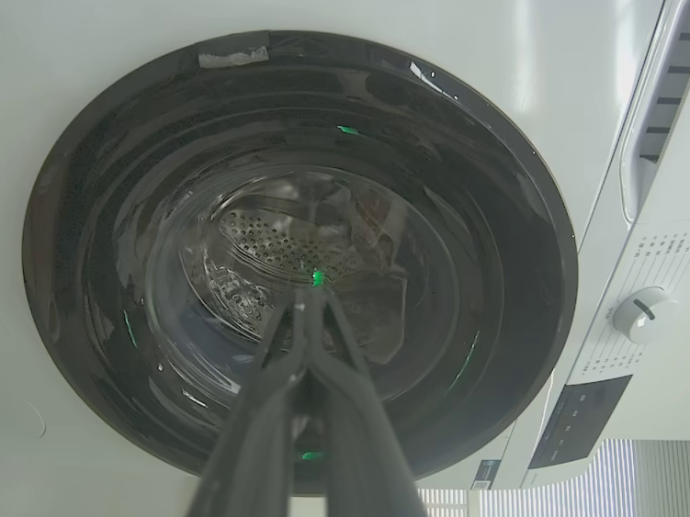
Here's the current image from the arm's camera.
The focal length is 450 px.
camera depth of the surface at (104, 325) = 0.426m
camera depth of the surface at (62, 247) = 0.381m
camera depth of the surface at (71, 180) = 0.347m
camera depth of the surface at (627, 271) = 0.442m
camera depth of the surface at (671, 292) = 0.466m
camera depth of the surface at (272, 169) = 0.370m
